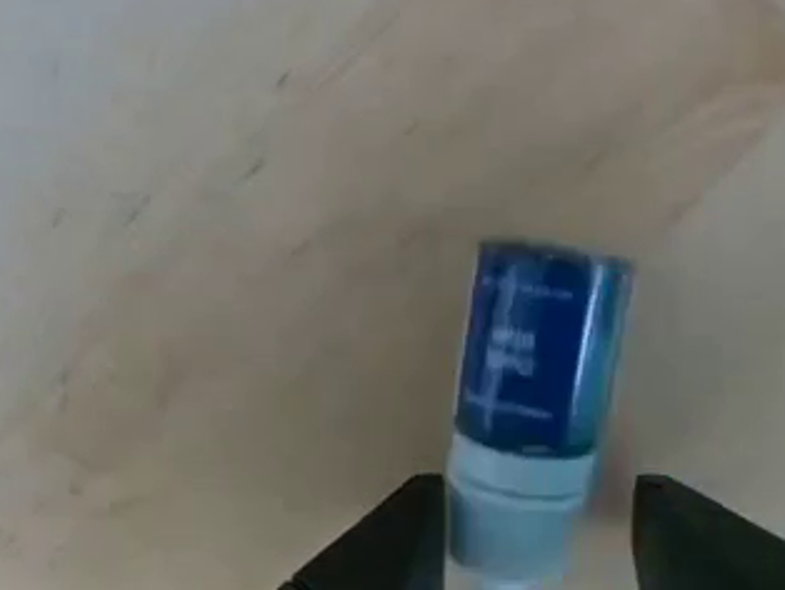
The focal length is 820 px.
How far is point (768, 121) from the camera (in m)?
0.105
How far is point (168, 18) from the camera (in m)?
0.099
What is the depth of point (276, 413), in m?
0.108
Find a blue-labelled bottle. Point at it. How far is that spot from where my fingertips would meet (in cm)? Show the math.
Where the fingertips would meet: pixel (558, 522), depth ≈ 10.9 cm
Blue-labelled bottle: pixel (541, 373), depth ≈ 9.2 cm
Forward = object depth - fingertip depth = 9.2 - 10.9 = -1.7 cm
Right of the fingertips ≈ -0.4 cm
Down from the fingertips ≈ -2.0 cm
Total distance = √(forward² + right² + down²) = √((-1.7)² + (-0.4)² + (-2.0)²) = 2.7 cm
